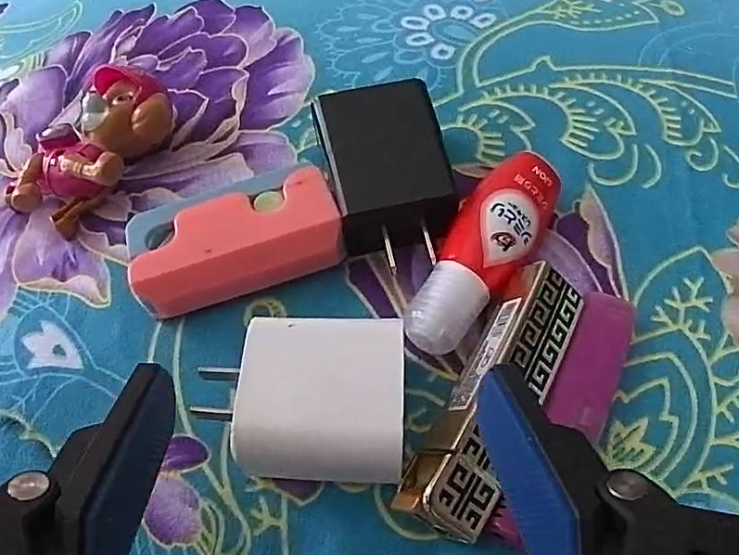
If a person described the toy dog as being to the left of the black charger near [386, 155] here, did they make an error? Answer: no
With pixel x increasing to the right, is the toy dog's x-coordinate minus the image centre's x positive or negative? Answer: negative
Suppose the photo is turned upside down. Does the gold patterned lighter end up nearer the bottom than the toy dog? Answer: no
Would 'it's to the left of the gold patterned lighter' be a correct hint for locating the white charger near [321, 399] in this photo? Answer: yes
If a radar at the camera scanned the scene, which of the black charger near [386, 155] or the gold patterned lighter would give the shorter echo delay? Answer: the gold patterned lighter
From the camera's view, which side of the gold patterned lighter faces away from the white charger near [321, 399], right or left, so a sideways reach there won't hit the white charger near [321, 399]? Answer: right
